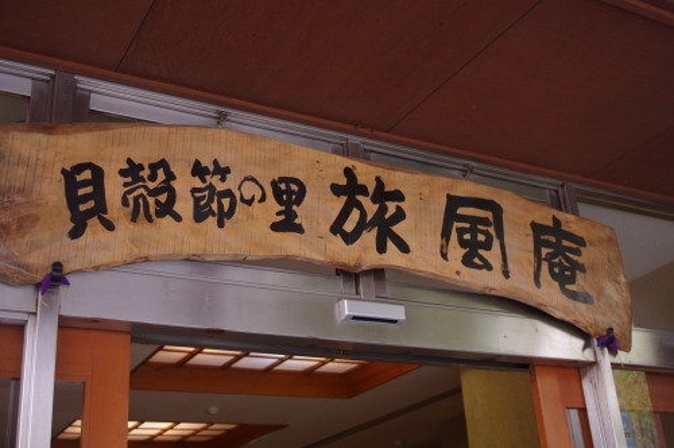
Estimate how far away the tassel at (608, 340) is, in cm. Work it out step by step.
Edges: (611, 327), (611, 355)
True size: about 10.2 cm
Size in the image = 355 - 327 = 28 px
Focal length: about 860 px
Distance from the camera = focal length * true size / size in the image = 860 * 10.2 / 28 = 313.3 cm
